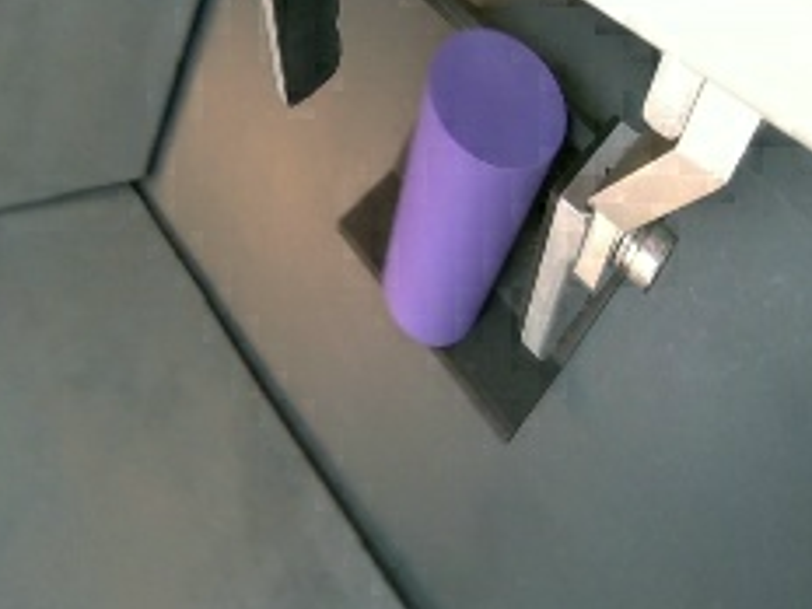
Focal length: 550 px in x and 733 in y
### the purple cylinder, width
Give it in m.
0.047

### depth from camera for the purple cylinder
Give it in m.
0.184

